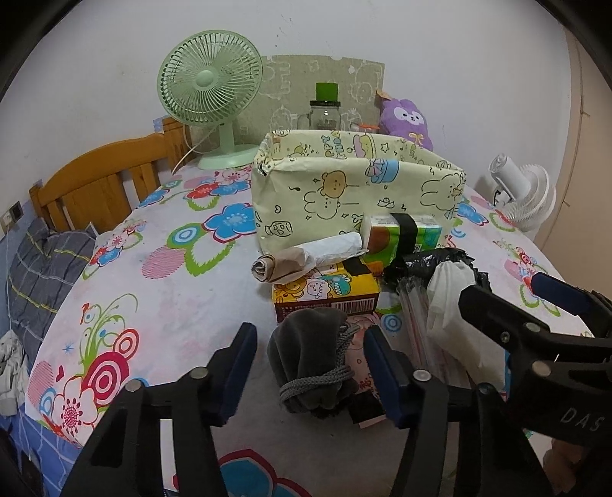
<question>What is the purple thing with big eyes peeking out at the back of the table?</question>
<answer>It looks like a purple plush toy.</answer>
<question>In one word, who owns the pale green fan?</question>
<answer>Unknown; the photo can't tell me that.</answer>
<question>closer one? the pale yellow cartoon-print fabric bin at <356, 191> / the yellow carton at <325, 293></question>
<answer>The yellow carton is closer to the camera.</answer>
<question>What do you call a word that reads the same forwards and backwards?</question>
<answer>A palindrome.</answer>
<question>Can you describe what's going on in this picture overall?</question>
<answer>A table with a colourful floral cover holds a cluttered mix of household things, including a cartoon-print bin, small boxes and bags. Part of a bed with a wooden headboard is visible to the left, and black gripper parts reach in from the bottom and right.</answer>
